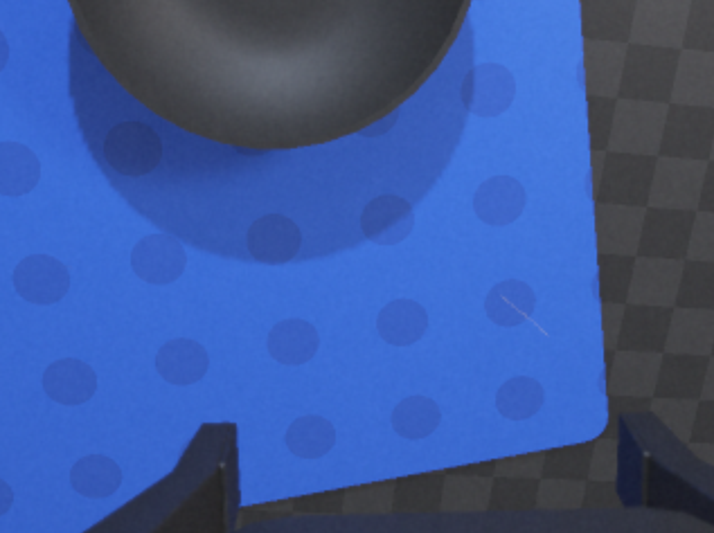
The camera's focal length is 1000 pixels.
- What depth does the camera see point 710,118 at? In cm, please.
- Approximately 42.1 cm
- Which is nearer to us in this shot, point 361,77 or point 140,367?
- Point 361,77
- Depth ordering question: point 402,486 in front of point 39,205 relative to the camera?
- No
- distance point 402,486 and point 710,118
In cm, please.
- Approximately 21.9 cm
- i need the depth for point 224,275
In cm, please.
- Approximately 42.3 cm
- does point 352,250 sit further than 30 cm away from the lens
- Yes
